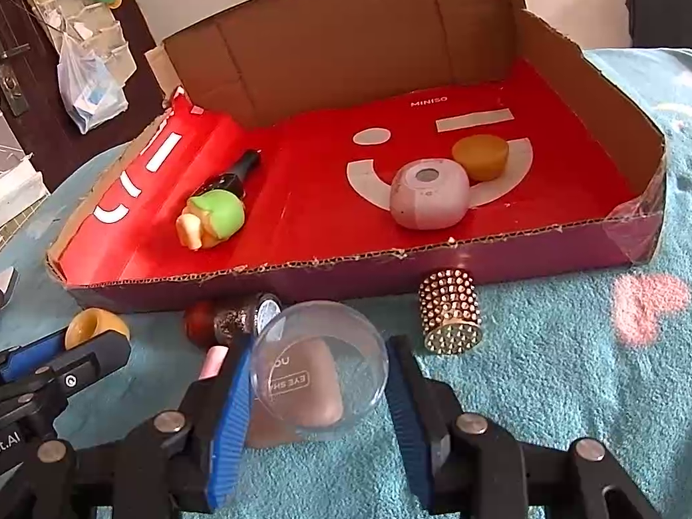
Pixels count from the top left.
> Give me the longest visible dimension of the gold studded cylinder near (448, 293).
0.036 m
